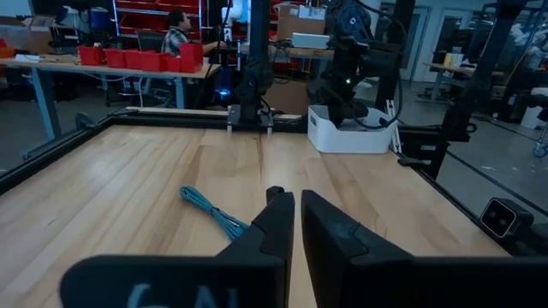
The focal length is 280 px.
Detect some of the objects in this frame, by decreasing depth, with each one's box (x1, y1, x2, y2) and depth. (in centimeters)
- red storage shelf: [119, 14, 169, 34]; 351.2 cm
- office chair: [136, 30, 174, 107]; 303.3 cm
- cardboard box: [277, 5, 325, 40]; 250.0 cm
- cardboard box: [30, 15, 55, 33]; 249.4 cm
- cardboard box: [0, 16, 54, 54]; 229.0 cm
- red plastic bin: [166, 56, 182, 73]; 207.6 cm
- red plastic bin: [180, 43, 204, 73]; 205.3 cm
- red plastic bin: [104, 49, 127, 68]; 203.7 cm
- red plastic bin: [123, 50, 141, 70]; 202.9 cm
- red plastic bin: [140, 51, 170, 72]; 202.7 cm
- red plastic bin: [77, 46, 105, 66]; 200.9 cm
- black square camera: [480, 198, 534, 239]; 38.2 cm
- blue cable bundle: [180, 186, 248, 241]; 36.5 cm

